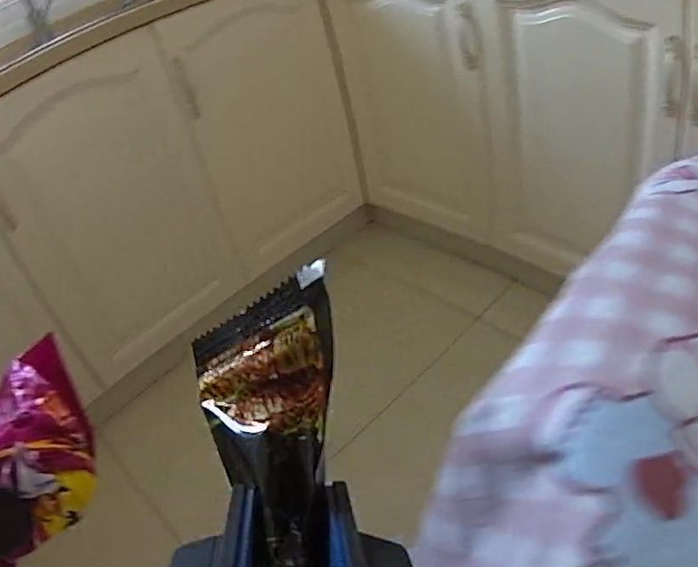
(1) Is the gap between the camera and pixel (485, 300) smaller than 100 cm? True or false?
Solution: False.
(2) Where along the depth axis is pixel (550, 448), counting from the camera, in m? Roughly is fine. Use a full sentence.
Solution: The camera sees pixel (550, 448) at a depth of 0.14 m.
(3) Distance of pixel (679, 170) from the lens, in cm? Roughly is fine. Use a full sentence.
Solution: Pixel (679, 170) has a depth from the camera of 25 cm.
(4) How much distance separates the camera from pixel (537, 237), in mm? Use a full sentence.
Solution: From the lens, pixel (537, 237) is about 1130 mm away.
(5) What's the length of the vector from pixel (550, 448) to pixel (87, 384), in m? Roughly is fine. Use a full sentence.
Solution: The straight-line distance between pixel (550, 448) and pixel (87, 384) is 1.11 m.
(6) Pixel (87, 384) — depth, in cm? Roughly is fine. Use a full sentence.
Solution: In this image, the depth of pixel (87, 384) is roughly 104 cm.
